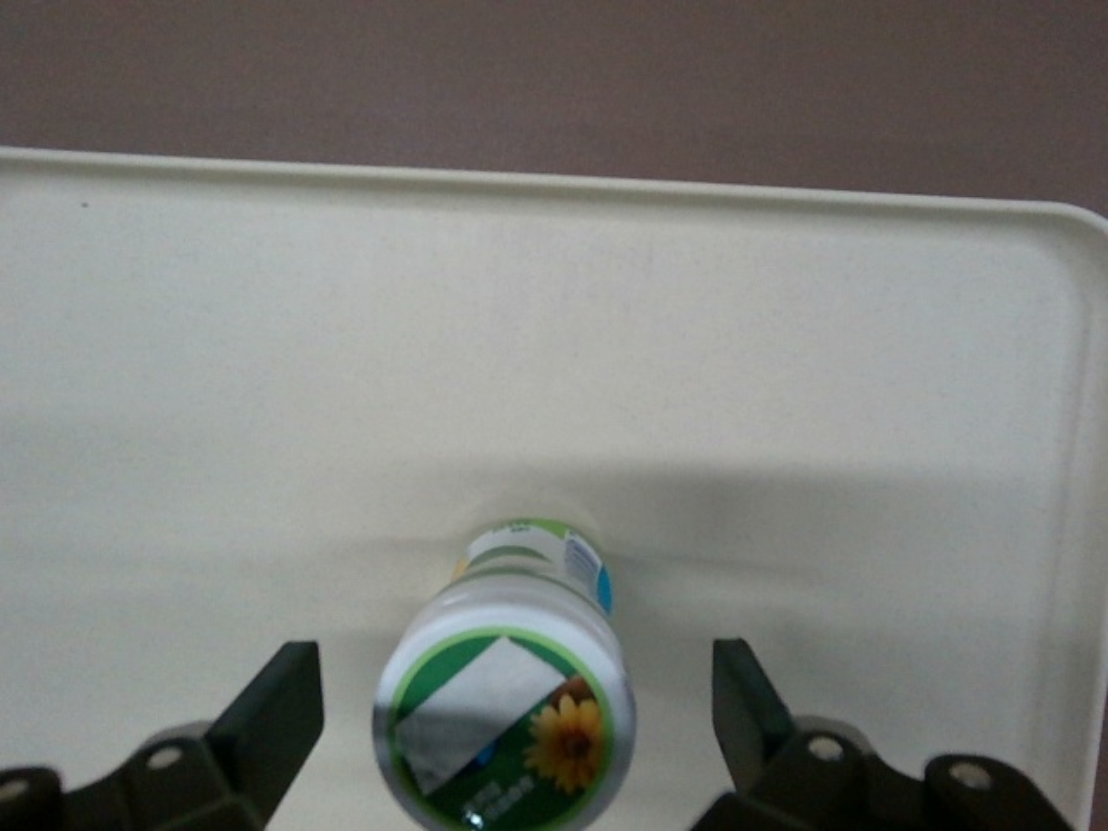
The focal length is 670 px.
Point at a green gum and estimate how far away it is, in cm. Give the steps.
Location: (508, 710)
Endpoints: (380, 675), (627, 675)
Apparent size = 627 - 380 = 247 px
Physical size: about 5.0 cm
Distance = focal length * physical size / apparent size = 670 * 5.0 / 247 = 13.6 cm
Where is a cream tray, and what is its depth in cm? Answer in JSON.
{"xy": [779, 347], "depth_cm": 21.0}
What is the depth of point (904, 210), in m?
0.206
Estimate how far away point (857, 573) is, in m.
0.215
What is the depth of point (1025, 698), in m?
0.217
